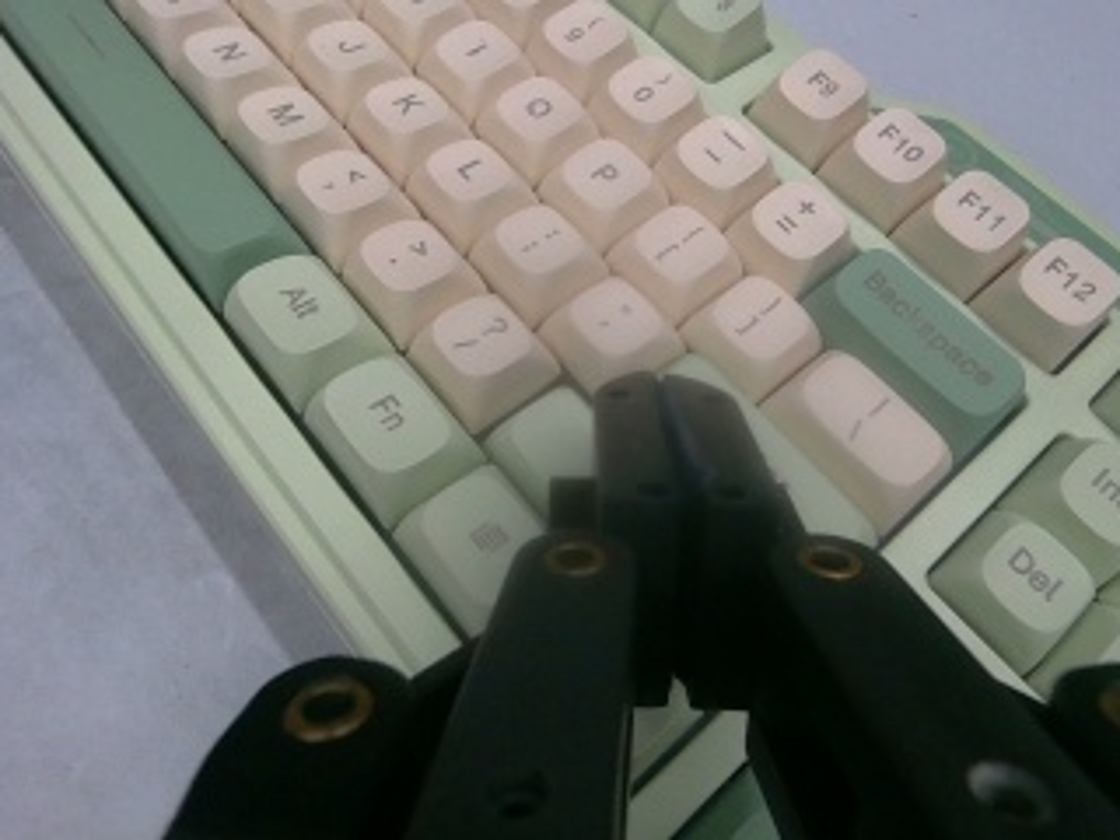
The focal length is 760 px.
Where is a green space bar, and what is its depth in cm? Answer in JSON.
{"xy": [222, 229], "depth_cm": 11.9}
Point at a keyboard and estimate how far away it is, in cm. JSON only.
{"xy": [421, 211], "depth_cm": 13.2}
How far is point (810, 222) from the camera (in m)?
0.130
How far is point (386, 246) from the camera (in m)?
0.120
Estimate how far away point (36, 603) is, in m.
0.115
